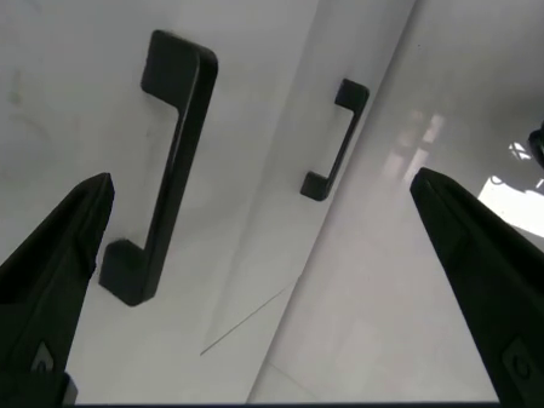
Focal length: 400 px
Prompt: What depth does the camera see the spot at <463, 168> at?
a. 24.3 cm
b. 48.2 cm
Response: b

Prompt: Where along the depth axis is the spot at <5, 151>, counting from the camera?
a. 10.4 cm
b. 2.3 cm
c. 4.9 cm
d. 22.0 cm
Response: a

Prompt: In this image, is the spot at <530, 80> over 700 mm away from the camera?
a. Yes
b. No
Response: b

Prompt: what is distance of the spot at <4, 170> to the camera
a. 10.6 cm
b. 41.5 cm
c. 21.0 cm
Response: a

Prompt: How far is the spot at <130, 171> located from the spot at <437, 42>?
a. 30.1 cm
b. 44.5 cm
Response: b

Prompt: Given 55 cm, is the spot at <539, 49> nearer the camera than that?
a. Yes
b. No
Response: a

